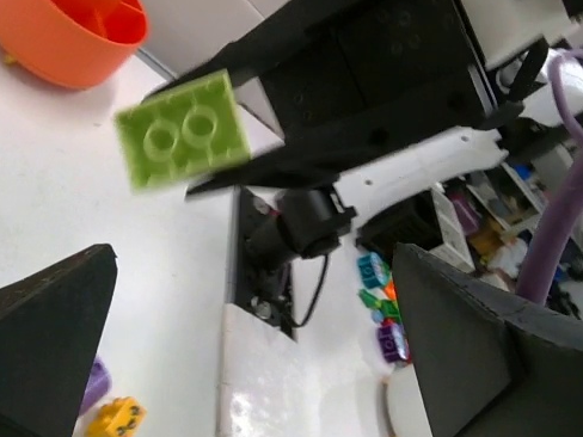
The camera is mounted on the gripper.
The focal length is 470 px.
Of the bowl at column 61, row 5 and the held brick at column 182, row 130, which one is farther from the camera?
The bowl

Give me the difference in range between the surface at column 509, row 24 and the surface at column 503, row 404, the first being farther.
93mm

Estimate the real-world distance between the bowl at column 61, row 5 and the held brick at column 182, row 130.
383mm

Roughly how far is the surface at column 1, row 188 from the surface at column 5, row 371 in the actual scene?
353mm

The surface at column 5, row 371 and the surface at column 0, row 248: which is further from the camera?
The surface at column 0, row 248

depth from camera for the surface at column 343, row 115
202mm

How distant is the surface at column 509, row 24 from the surface at column 503, row 404?
148mm

